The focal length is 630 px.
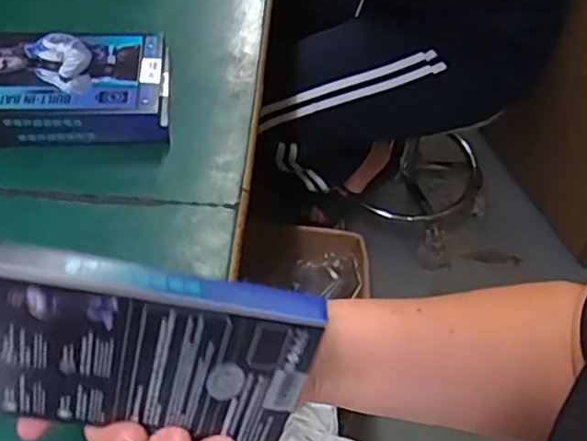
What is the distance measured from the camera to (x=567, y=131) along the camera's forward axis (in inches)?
41.96

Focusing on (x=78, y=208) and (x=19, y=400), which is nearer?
(x=19, y=400)

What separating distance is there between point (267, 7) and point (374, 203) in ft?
2.39

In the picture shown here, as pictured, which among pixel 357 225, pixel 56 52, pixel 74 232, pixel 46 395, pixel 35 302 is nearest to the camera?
pixel 35 302

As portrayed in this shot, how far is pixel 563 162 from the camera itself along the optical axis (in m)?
1.13

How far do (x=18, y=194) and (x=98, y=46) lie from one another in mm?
134

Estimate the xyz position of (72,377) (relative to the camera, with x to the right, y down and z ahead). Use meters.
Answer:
(-0.099, 0.070, 0.276)

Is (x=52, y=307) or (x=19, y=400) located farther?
(x=19, y=400)

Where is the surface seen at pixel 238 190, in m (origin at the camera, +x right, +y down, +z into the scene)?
(-0.039, -0.022, 0.449)

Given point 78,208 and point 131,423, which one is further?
point 78,208

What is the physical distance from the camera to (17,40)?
0.49m

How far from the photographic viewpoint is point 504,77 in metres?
0.95

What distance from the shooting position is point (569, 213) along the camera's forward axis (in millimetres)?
1241

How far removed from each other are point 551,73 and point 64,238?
0.84m

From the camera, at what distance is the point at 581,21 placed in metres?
0.94

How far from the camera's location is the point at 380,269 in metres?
1.39

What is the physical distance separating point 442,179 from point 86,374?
1207 millimetres

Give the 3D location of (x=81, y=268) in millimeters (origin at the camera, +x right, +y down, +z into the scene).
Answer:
(-84, 19, 245)

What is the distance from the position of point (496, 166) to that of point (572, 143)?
0.27 m

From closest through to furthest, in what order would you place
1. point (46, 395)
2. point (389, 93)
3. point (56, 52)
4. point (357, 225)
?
point (46, 395)
point (56, 52)
point (389, 93)
point (357, 225)

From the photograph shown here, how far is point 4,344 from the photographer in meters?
0.26

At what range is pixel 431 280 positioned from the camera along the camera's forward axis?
138.3 centimetres

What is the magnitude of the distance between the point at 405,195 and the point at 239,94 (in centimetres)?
84.3
